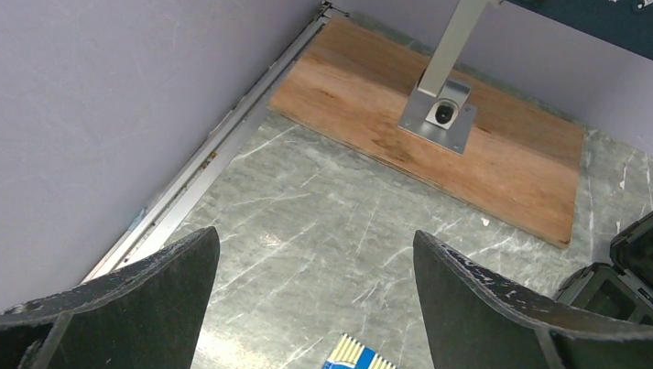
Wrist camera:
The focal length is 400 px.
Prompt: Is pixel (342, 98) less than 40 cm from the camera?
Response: no

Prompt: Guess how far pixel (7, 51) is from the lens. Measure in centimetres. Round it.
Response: approx. 25 cm

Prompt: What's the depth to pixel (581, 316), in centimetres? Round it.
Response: approx. 7 cm

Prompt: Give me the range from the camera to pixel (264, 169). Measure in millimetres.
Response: approx. 501 mm

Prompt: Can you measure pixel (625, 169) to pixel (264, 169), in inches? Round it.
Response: approx. 22 in

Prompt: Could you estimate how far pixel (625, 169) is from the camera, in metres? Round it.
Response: approx. 0.60 m

